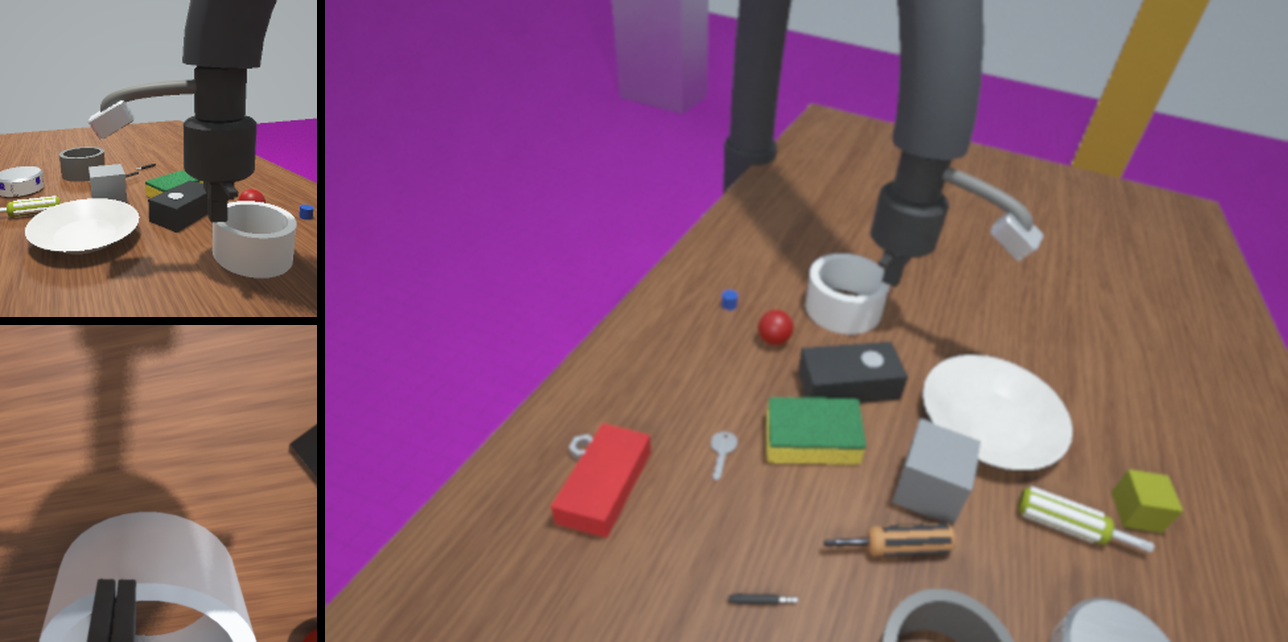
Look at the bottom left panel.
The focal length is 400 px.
(1) Robot, how far forward along the gripper's axis is the roll of tape from your fingertips (millimetres)?
Solution: roughly 12 millimeters
(2) how much do we translate the arm in the plane at right angles to the fingers to target the roll of tape
Use millimetres.
Solution: 15 millimeters to the right and 1 millimeter up
